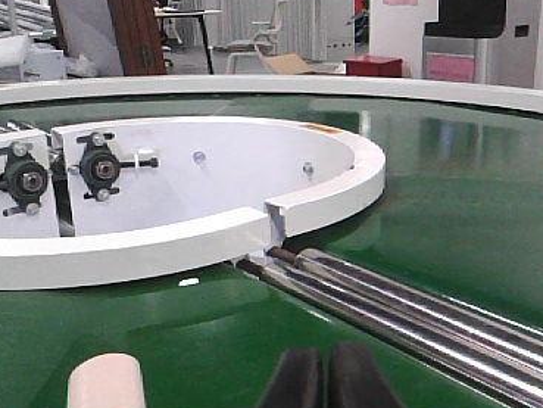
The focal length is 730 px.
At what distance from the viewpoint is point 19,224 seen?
108.1cm

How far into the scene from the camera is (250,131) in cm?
115.5

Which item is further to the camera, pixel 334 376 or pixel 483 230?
pixel 483 230

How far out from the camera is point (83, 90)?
1.68m

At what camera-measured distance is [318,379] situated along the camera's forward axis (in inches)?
4.06

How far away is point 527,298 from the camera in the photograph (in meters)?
0.59

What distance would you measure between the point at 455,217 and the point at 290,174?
1.201ft

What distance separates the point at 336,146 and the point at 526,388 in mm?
591

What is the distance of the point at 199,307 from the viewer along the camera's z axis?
0.60m

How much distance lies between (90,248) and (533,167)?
643mm

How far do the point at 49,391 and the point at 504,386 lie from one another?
0.30 m

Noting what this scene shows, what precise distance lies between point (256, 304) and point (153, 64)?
5.471 ft

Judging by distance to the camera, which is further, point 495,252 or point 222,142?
point 222,142

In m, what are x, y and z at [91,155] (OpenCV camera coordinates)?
(-0.273, -0.074, 1.133)

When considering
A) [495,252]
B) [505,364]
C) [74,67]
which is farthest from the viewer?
[74,67]

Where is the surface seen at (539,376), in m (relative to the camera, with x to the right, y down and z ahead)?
(0.177, 0.114, 0.470)

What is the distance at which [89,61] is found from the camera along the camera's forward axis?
2310mm

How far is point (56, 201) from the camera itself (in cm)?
112.3

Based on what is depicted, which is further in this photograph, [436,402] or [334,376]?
[436,402]

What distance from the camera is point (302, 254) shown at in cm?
70.0

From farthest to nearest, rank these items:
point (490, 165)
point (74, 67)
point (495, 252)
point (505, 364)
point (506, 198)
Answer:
point (74, 67)
point (490, 165)
point (506, 198)
point (495, 252)
point (505, 364)

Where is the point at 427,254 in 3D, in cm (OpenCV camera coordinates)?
(15.1, 4.9, 69.5)

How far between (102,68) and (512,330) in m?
1.96
